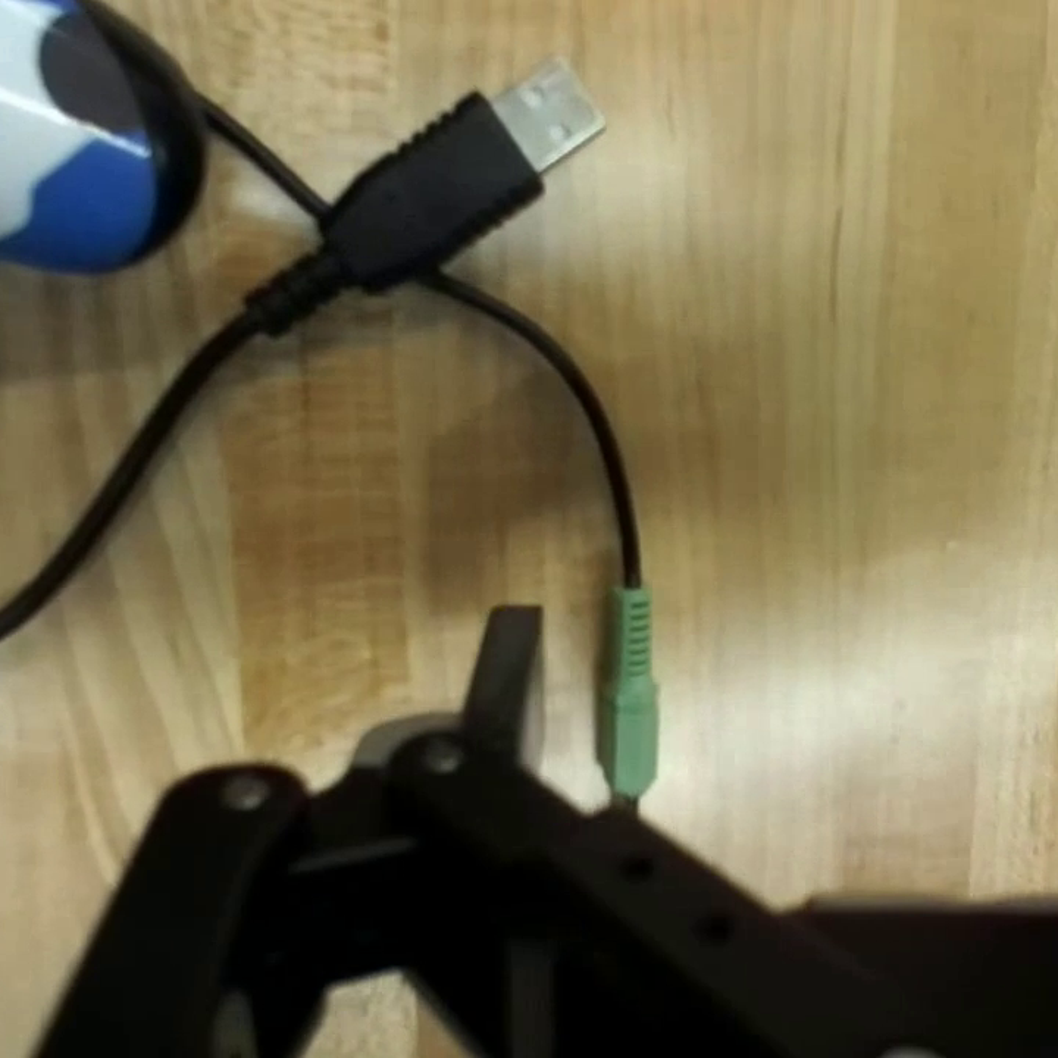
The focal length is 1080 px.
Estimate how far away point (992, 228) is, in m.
0.188
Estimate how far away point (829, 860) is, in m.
0.206
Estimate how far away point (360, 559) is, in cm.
17.4
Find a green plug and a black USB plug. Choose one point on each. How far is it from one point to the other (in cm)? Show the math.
Green plug: at (631, 692), depth ≈ 18.1 cm
Black USB plug: at (428, 200), depth ≈ 15.2 cm
Offset across the image ≈ 7.9 cm
Depth offset = 18.1 − 15.2 = 2.9 cm
Distance = √(offset across the image² + depth offset²) = √(7.9² + 2.9²) = 8.4 cm
